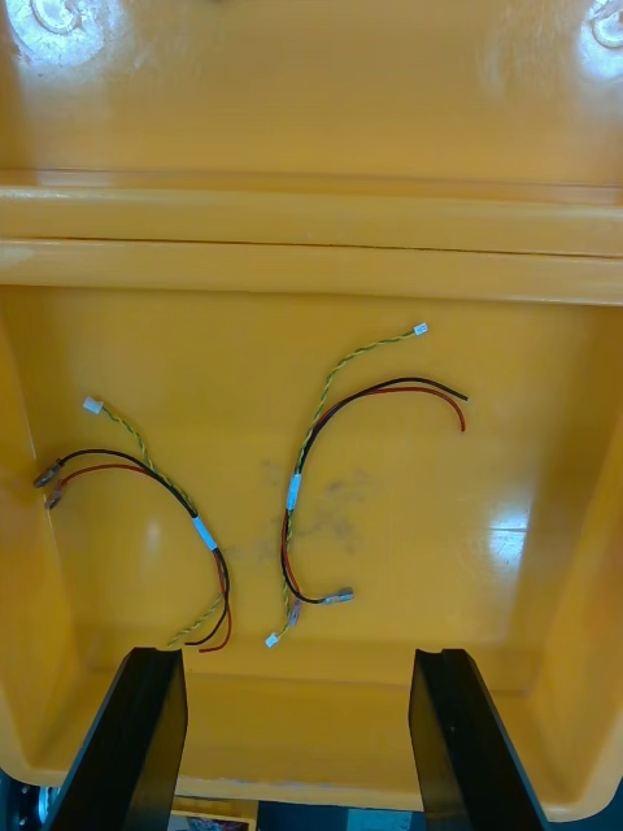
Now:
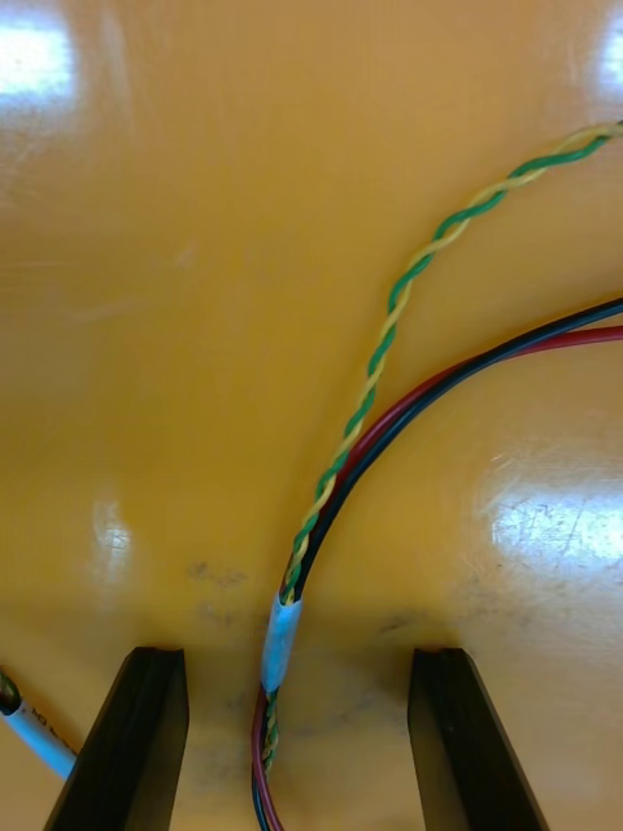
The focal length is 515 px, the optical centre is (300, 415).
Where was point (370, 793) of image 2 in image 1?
[327, 565]
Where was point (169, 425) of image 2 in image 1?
[260, 414]
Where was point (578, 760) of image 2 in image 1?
[408, 548]
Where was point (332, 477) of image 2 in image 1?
[311, 430]
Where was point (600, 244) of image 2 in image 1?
[384, 365]
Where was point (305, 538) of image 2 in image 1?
[302, 450]
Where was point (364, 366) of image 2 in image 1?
[319, 398]
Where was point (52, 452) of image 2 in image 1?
[223, 422]
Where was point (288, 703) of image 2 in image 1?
[295, 519]
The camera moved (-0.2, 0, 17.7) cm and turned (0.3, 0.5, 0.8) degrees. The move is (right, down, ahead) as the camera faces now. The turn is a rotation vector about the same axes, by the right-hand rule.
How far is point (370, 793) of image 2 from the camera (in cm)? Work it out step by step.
Match in image 1: (327, 565)
Lens distortion: too large to triangulate
Depth by eye: about 11.7 cm
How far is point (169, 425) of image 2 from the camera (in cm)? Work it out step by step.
Match in image 1: (260, 414)
Lens distortion: small
Without the rotation = (260, 414) rotated by (-0.3, -0.5, -0.8) degrees = (255, 417)
Parallax in x = 255 - 169 = 86 px
Pixels from centre = 255 - 300 = -45 px
Depth = (focal length * move right - pixels from centre * move ahead) / parallax = (515 * (-0.2) - (-45) * 17.7) / 86 = (-103 - (-796.5)) / 86 = 693.5 / 86 = 8.1 cm
